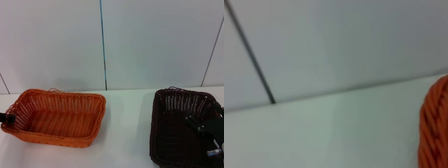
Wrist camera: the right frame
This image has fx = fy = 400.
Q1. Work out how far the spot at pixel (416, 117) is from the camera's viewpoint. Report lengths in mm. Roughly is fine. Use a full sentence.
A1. From the lens, the spot at pixel (416, 117) is about 356 mm away.

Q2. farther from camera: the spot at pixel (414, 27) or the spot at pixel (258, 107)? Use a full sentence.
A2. Between the spot at pixel (414, 27) and the spot at pixel (258, 107), the one lying at greater depth is the spot at pixel (258, 107).

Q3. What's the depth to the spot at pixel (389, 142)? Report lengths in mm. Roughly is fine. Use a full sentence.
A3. The distance from the camera to the spot at pixel (389, 142) is 344 mm.

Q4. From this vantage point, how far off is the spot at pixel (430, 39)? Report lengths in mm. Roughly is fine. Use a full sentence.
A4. Along the camera's viewing axis, the spot at pixel (430, 39) is 349 mm out.

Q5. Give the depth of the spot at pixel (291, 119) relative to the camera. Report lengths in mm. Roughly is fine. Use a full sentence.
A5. The spot at pixel (291, 119) sits 376 mm from the camera.

